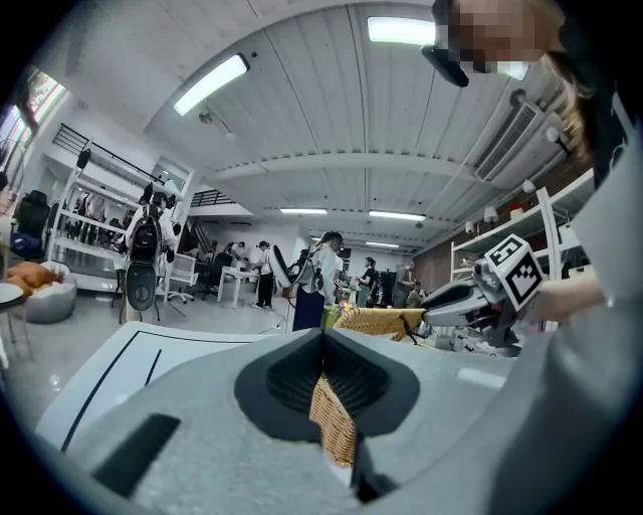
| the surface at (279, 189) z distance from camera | 3.66 m. |
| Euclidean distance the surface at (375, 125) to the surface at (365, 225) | 3.44 m. |
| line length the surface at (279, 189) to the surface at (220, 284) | 2.73 m. |
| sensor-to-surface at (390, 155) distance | 1.98 m. |
